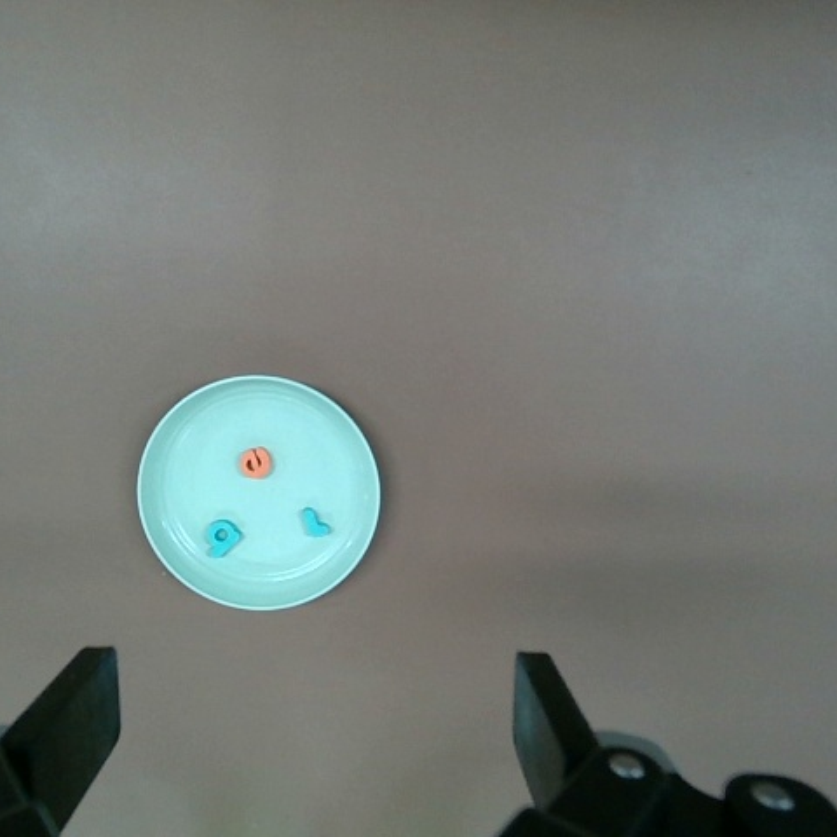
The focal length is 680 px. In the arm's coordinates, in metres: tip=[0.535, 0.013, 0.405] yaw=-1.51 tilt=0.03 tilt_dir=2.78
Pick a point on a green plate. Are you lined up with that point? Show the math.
Green plate: pixel (182, 523)
Where the gripper would land: (354, 429)
Offset right in the picture ≈ -0.147 m
Offset up in the picture ≈ -0.081 m
Picture right, in the arm's axes = (cos(yaw), sin(yaw)) = (cos(-1.51), sin(-1.51)) = (0.061, -0.998)
Picture up, in the arm's axes = (-sin(yaw), cos(yaw)) = (0.998, 0.061)
Move = offset right × picture right + offset up × picture up = -0.147 × (0.061, -0.998) + (-0.081) × (0.998, 0.061) = (-0.090, 0.142) m
New position = tip + move = (0.535, 0.013) + (-0.090, 0.142) = (0.445, 0.155) m
Length of the move = √((-0.090)² + 0.142²) = 0.168 m
Lined up (within 0.02 m)? 0.168 ≥ 0.02, so no
